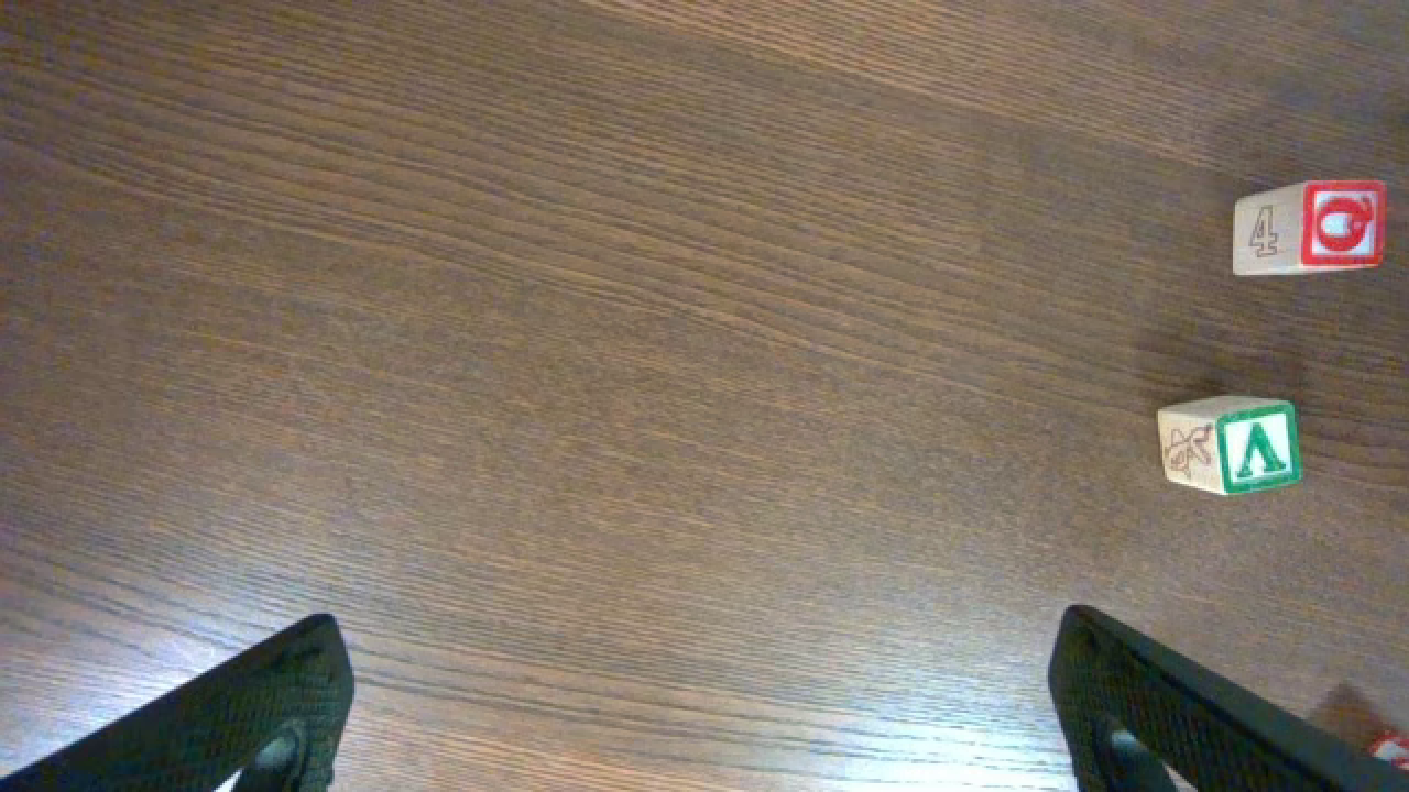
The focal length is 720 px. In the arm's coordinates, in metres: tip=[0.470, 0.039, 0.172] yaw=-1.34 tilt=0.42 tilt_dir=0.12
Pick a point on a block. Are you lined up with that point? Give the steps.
Block: at (1308, 227)
Going straight down, the gripper lands at: (681, 467)
Gap right in the image ≈ 0.220 m
Gap up in the image ≈ 0.089 m
Image right, in the arm's axes = (cos(yaw), sin(yaw)) = (cos(-1.34), sin(-1.34)) = (0.229, -0.973)
Image up, in the arm's axes = (-sin(yaw), cos(yaw)) = (0.973, 0.229)
Move = gap right × image right + gap up × image up = 0.220 × (0.229, -0.973) + 0.089 × (0.973, 0.229) = (0.137, -0.194) m
New position = tip + move = (0.470, 0.039) + (0.137, -0.194) = (0.607, -0.155) m
Length of the move = √(0.137² + (-0.194)²) = 0.237 m
Lined up (within 0.02 m)? 0.237 ≥ 0.02, so no
